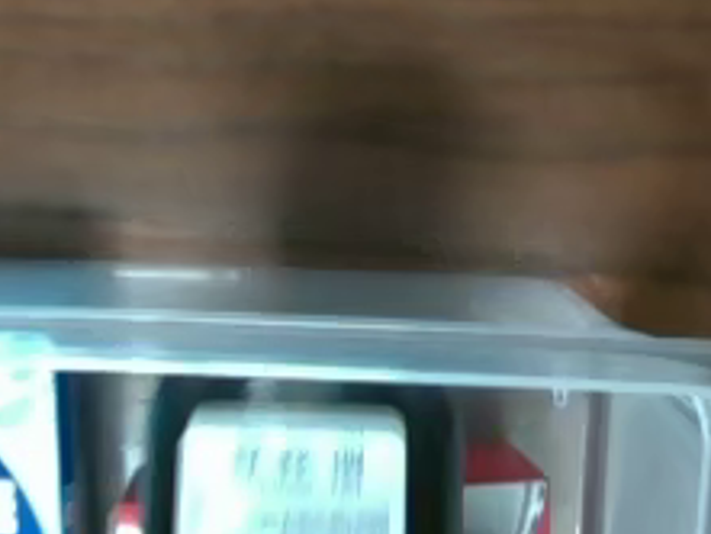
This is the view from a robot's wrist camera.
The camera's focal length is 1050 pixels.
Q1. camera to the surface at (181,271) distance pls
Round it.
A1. approx. 0.24 m

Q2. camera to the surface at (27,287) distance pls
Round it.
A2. approx. 0.23 m

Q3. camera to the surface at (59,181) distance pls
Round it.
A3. approx. 0.23 m

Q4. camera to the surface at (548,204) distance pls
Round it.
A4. approx. 0.24 m

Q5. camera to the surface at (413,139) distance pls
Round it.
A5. approx. 0.23 m

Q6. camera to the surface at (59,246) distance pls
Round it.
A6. approx. 0.24 m

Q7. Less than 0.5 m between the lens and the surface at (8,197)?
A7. yep

